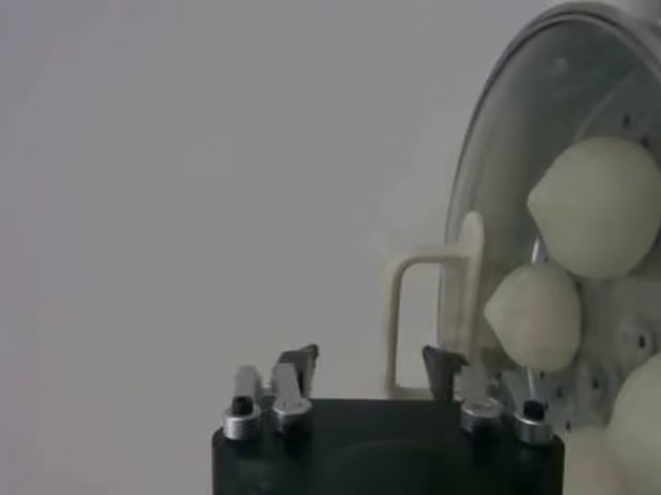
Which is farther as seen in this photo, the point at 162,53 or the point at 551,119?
the point at 162,53

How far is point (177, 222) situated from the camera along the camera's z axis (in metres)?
0.539

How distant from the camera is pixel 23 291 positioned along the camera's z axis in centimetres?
54.8

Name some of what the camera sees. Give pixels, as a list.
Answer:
- cream lid handle (473,276)

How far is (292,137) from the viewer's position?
52.3 centimetres

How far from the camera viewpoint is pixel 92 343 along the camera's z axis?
1.839 ft

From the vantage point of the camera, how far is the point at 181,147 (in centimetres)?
52.6

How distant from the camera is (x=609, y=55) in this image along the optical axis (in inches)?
8.04

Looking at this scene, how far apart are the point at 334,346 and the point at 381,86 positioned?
320 mm

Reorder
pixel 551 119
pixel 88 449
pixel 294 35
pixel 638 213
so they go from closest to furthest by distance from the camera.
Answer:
pixel 638 213 < pixel 551 119 < pixel 294 35 < pixel 88 449

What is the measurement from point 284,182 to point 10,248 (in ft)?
1.085

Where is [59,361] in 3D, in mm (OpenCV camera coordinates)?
(-332, 140, 564)

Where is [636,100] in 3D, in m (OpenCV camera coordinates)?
(0.158, -0.076, 0.217)

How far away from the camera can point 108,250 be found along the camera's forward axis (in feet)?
1.784

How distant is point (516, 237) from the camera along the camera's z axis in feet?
1.032

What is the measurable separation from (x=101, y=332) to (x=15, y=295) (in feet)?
0.352

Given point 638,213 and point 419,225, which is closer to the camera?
point 638,213

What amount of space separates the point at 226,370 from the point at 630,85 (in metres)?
0.508
